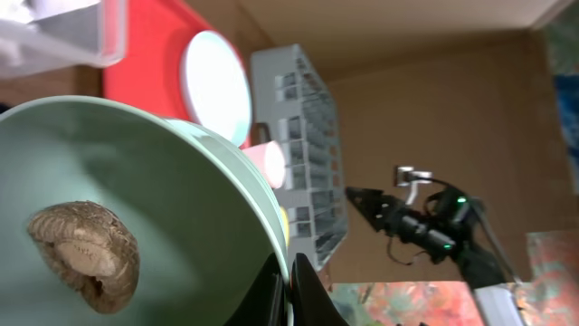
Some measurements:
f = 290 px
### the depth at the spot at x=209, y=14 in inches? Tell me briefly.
Close to 19.5 inches.

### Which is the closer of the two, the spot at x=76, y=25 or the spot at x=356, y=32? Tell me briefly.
Should be the spot at x=76, y=25.

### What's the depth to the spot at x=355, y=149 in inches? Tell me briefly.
Estimated at 42.9 inches.

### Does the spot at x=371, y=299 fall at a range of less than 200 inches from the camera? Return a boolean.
true

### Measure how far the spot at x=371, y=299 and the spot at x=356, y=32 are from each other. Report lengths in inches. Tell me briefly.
My estimate is 90.1 inches.

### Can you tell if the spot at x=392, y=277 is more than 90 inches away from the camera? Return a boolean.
false

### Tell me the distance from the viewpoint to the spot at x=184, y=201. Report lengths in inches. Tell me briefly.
4.9 inches from the camera.

